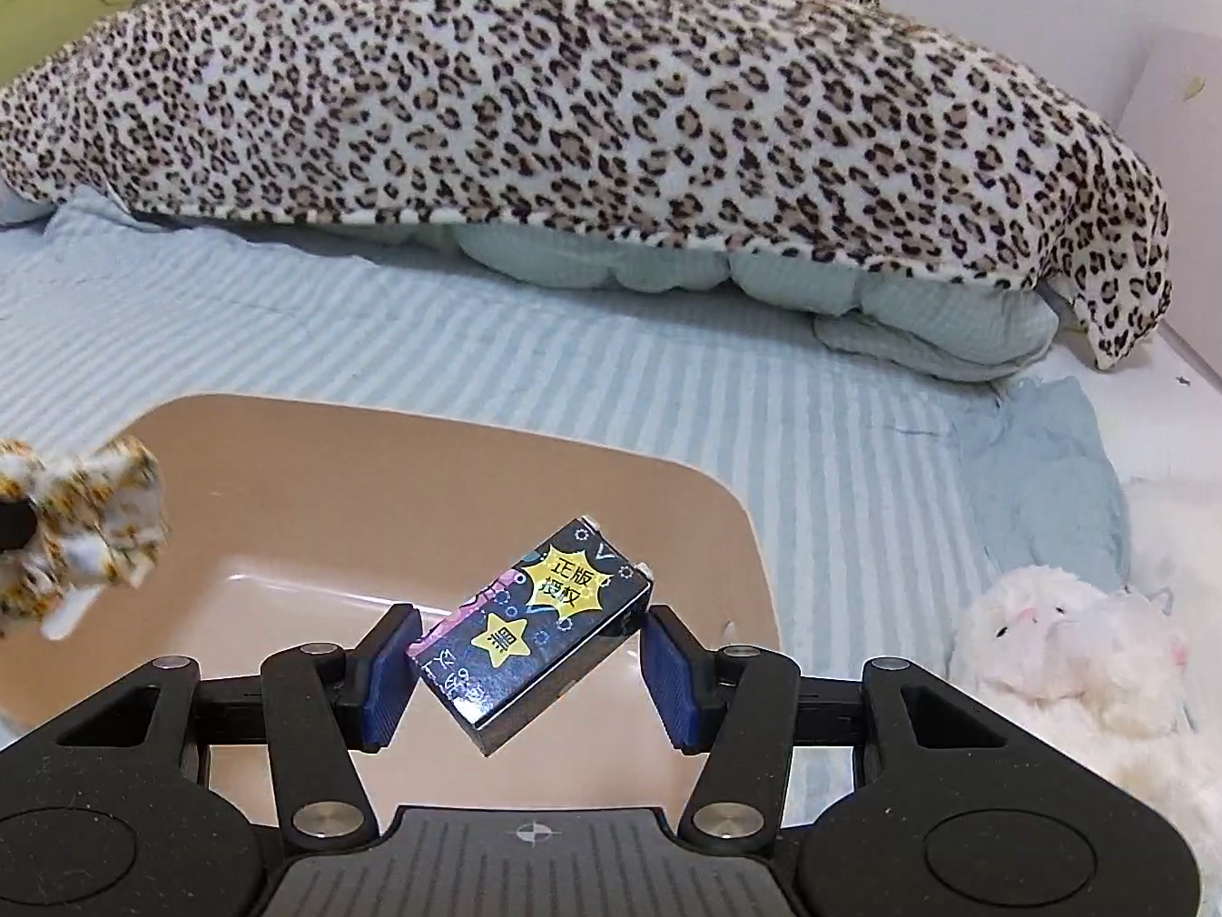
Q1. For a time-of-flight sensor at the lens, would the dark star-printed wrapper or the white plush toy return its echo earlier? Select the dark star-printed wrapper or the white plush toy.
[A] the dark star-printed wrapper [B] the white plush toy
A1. [A]

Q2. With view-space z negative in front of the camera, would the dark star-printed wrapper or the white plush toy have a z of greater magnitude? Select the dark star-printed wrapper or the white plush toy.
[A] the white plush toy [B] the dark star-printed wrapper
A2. [A]

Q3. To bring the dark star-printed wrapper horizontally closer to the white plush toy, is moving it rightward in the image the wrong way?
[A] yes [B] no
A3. [B]

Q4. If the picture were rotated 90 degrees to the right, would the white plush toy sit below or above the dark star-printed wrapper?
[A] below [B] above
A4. [A]

